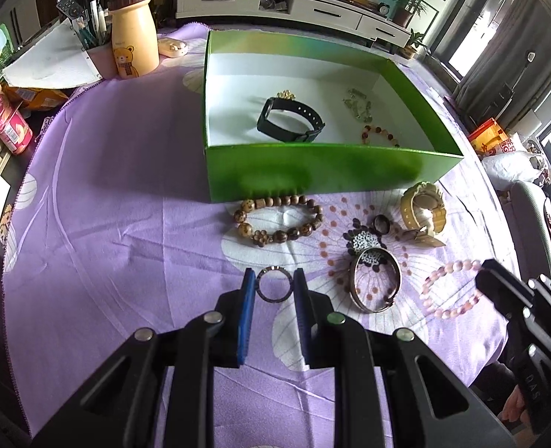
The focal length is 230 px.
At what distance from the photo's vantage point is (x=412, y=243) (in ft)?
0.718

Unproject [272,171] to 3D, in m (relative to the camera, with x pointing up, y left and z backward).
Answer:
(0.038, 0.002, -0.161)

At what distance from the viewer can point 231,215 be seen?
0.191 m

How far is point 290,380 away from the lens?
0.148 m

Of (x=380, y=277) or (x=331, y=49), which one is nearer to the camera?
(x=380, y=277)

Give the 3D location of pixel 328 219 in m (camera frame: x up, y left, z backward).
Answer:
(0.004, -0.049, -0.208)

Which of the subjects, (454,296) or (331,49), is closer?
(454,296)

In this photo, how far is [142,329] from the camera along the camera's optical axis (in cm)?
6.9

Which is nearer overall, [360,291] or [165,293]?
[165,293]

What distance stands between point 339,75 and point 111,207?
0.351m

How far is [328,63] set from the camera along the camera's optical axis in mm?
268

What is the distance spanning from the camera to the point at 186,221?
0.592 ft

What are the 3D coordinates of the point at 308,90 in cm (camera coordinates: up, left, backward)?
(18.6, -4.7, -27.9)

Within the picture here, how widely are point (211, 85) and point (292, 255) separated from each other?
23.4cm

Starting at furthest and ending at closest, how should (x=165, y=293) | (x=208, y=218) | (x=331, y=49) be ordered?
1. (x=331, y=49)
2. (x=208, y=218)
3. (x=165, y=293)

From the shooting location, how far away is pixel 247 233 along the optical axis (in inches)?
7.09

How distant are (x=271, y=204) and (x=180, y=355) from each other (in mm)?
152

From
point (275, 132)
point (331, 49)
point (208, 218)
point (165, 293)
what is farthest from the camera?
point (331, 49)

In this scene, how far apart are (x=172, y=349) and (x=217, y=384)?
10.1cm

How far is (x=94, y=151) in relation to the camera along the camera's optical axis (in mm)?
185

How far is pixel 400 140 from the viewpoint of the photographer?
0.913 ft

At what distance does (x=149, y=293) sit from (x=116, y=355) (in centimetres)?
10.9

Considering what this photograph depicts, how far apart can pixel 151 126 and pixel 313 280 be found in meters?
0.231
